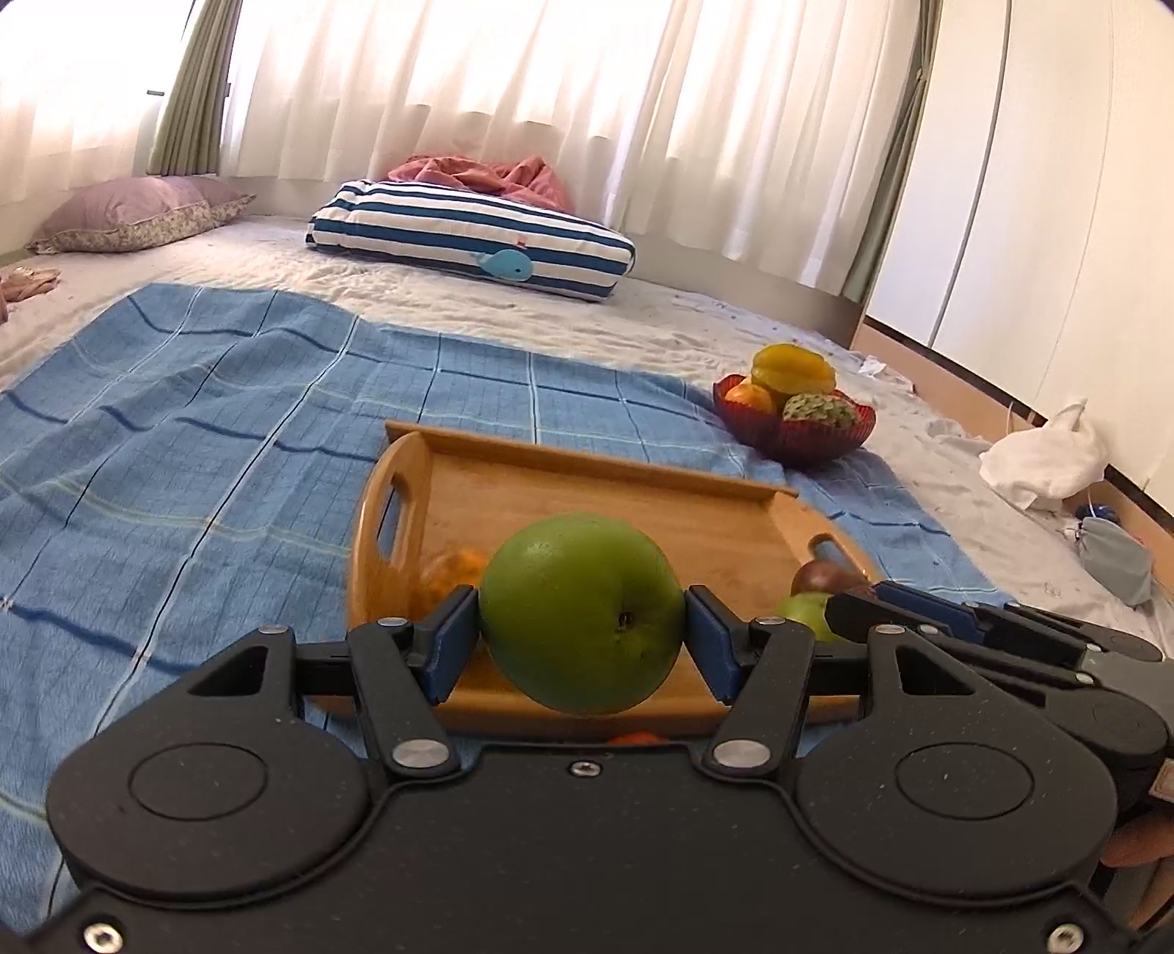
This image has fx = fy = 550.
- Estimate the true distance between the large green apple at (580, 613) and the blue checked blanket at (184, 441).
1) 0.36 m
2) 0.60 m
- 1
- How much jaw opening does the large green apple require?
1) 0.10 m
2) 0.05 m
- 2
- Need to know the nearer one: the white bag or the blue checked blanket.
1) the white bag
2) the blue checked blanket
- 2
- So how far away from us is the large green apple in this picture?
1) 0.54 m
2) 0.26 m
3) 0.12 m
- 3
